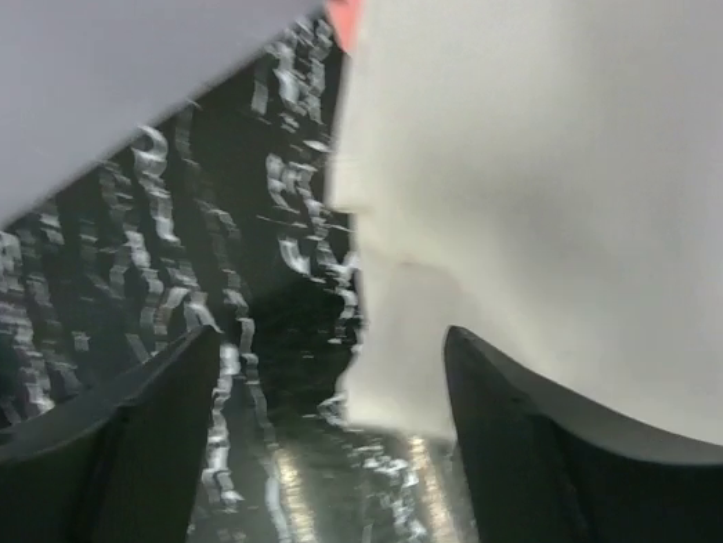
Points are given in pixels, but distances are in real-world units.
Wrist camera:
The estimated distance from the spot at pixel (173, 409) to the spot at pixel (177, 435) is 0.6 cm.
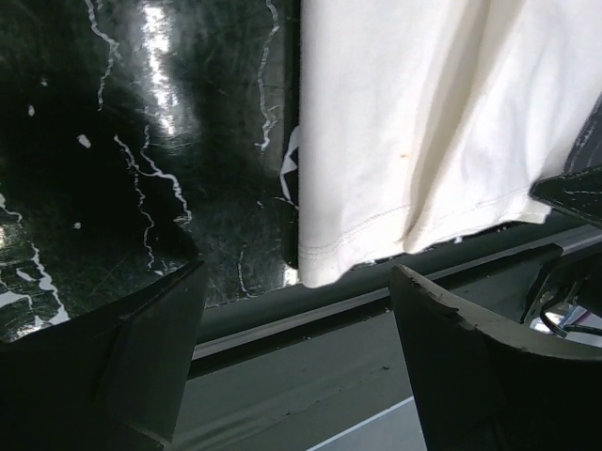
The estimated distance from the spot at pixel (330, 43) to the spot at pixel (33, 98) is 9.7 cm.
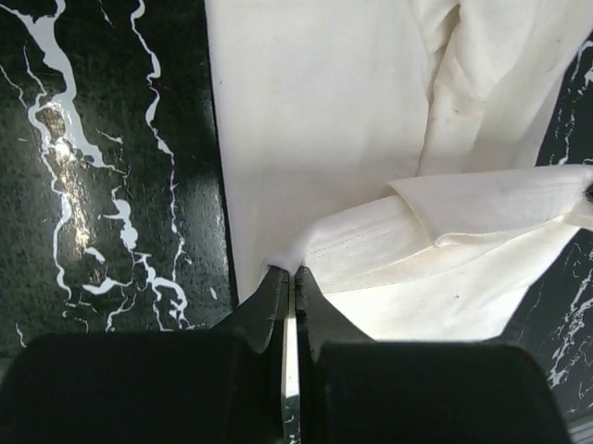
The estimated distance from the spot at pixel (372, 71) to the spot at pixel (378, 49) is 1.1 cm.
